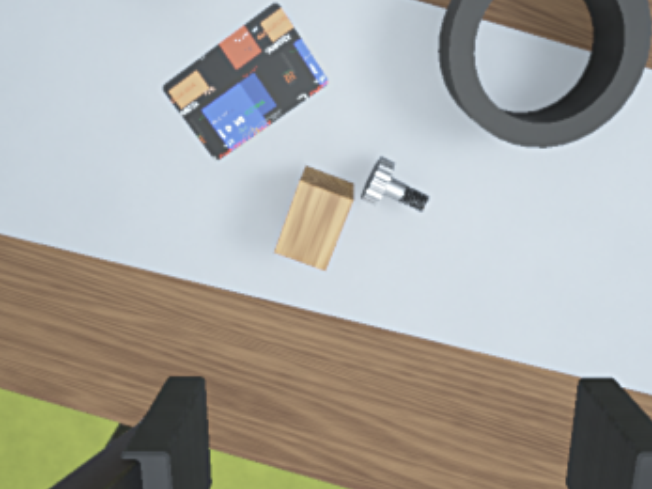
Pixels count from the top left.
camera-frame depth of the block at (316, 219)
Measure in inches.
14.3 inches
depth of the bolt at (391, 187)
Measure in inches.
14.9 inches
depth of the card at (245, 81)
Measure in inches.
15.1 inches
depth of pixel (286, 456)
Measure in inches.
18.6 inches
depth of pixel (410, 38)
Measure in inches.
14.6 inches
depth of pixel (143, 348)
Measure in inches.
17.7 inches
